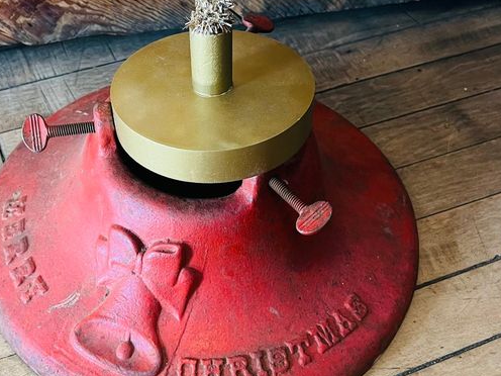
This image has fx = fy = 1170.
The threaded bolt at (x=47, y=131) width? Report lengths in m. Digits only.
0.023
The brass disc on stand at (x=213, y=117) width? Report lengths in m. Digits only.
0.129
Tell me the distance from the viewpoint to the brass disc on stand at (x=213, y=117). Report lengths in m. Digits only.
0.753
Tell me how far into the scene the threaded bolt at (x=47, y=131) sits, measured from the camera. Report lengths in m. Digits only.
0.816
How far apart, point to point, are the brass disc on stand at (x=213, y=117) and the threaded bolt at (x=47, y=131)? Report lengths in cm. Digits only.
13.2
